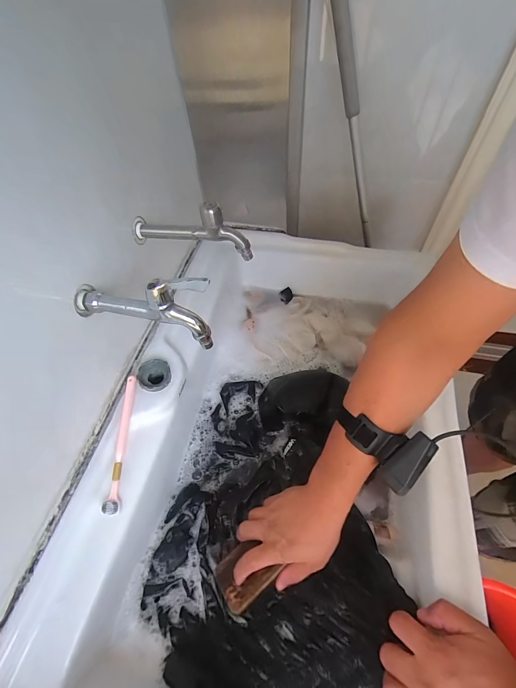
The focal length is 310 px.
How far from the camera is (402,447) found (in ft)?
1.149

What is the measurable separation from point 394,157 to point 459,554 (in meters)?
0.807

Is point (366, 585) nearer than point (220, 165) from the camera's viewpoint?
Yes

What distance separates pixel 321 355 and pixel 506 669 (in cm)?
46.7

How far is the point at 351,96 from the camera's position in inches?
25.45

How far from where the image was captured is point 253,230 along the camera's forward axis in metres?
0.712

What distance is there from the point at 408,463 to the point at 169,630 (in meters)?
0.389

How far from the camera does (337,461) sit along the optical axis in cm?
37.7

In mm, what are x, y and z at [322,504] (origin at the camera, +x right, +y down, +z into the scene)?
(79, 197, 379)

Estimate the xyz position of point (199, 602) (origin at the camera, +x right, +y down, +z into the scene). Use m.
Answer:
(-0.082, 0.364, 0.431)

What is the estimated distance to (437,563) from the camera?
0.378 meters

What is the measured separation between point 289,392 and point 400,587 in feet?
0.973

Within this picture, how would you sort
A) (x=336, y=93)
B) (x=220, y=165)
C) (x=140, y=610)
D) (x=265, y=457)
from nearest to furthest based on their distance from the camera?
(x=140, y=610) → (x=265, y=457) → (x=336, y=93) → (x=220, y=165)

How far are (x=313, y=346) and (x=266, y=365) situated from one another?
0.371ft

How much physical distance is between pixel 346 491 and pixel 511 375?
42.8 cm

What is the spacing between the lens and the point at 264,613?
0.398 metres

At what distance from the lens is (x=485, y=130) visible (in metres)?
0.643

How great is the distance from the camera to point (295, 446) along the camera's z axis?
530 mm

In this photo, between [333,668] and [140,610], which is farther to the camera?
[140,610]

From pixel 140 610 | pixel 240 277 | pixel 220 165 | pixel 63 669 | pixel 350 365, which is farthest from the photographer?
pixel 220 165

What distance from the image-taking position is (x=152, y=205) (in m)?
1.074

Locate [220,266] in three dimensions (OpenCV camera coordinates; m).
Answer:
(-0.084, -0.175, 0.696)

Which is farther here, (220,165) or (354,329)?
(220,165)
